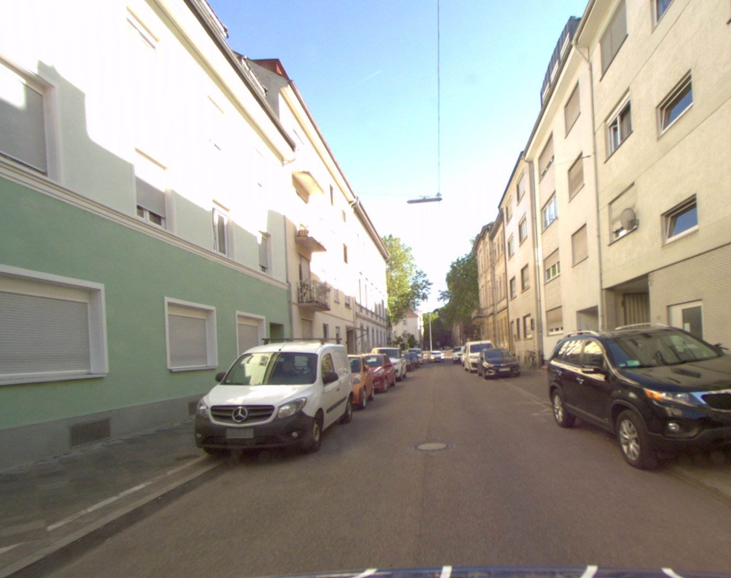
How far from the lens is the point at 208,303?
491 inches

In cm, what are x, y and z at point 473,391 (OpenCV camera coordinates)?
(400, 371, 1492)

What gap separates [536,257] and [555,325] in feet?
15.9

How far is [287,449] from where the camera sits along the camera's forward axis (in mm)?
6238

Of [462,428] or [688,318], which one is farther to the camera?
[688,318]

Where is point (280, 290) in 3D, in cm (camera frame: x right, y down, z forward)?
(-305, 12, 1773)

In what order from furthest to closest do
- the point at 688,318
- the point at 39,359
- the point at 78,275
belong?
the point at 688,318
the point at 78,275
the point at 39,359

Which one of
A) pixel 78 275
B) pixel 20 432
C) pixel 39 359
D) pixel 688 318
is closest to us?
pixel 20 432

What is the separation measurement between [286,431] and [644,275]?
1047 centimetres

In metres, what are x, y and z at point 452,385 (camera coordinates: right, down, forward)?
(3.89, 4.15, 17.89)

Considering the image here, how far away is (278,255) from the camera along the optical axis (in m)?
17.9

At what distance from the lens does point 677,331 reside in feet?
30.9

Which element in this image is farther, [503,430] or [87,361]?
[87,361]

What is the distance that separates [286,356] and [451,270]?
2156 inches

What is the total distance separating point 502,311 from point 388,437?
32.4 metres

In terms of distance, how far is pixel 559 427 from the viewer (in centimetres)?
708

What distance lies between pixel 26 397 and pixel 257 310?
8386mm

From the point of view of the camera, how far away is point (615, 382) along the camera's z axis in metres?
5.03

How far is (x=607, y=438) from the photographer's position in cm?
503

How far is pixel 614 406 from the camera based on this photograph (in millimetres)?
4763

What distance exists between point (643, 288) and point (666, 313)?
3.37 metres

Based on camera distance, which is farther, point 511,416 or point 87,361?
point 511,416

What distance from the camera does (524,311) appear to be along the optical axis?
26708 mm
